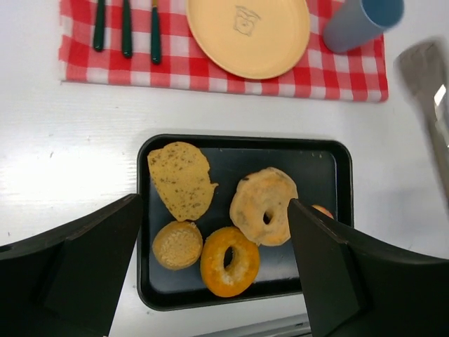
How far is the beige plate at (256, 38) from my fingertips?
~36.6 cm
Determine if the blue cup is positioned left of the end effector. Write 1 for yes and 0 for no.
0
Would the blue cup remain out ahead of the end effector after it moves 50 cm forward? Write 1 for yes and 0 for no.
0
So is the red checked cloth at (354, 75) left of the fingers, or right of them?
right
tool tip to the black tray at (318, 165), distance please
~35.7 cm
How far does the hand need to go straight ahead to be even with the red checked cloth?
~35.6 cm
